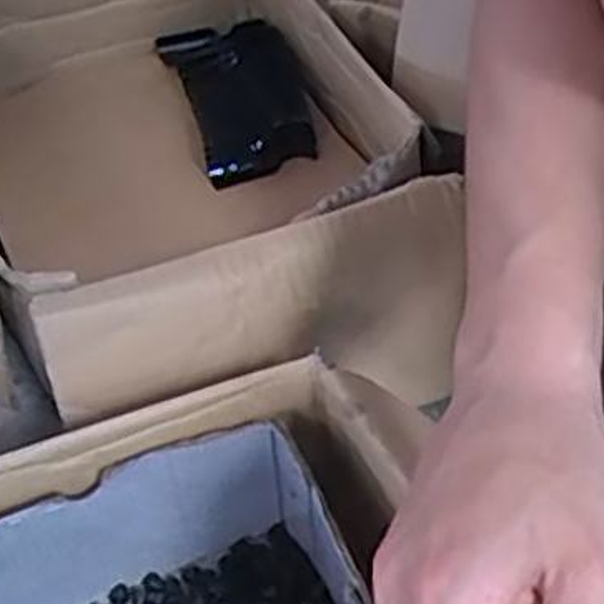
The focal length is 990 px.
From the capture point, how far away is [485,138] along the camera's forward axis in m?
0.405

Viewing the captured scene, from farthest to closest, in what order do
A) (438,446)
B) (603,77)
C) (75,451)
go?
(75,451), (603,77), (438,446)

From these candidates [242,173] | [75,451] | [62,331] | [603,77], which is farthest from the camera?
[242,173]

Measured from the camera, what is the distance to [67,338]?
21.14 inches

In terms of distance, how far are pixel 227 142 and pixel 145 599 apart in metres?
0.346

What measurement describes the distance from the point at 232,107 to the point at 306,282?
251 millimetres

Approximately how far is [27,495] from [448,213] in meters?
0.280

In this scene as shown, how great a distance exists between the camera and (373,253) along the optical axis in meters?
0.577

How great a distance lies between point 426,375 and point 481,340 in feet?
0.809

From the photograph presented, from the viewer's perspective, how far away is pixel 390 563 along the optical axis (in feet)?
1.029

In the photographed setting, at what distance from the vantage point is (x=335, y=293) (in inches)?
22.68

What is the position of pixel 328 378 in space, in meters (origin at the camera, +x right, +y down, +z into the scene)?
(0.014, 0.038, 0.492)

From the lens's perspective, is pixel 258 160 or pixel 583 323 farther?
pixel 258 160

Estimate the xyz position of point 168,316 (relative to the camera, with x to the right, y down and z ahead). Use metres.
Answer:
(-0.072, 0.008, 0.552)

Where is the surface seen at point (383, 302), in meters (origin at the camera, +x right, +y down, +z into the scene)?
(0.048, 0.000, 0.581)

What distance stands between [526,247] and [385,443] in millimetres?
134

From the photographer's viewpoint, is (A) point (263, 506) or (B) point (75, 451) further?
(A) point (263, 506)

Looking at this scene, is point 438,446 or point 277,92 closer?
point 438,446

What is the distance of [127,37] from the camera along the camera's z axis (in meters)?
0.858

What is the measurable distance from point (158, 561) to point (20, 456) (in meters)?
0.112

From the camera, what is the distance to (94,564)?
1.720ft

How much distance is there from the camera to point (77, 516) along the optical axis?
1.604 ft

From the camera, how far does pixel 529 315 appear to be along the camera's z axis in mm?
343
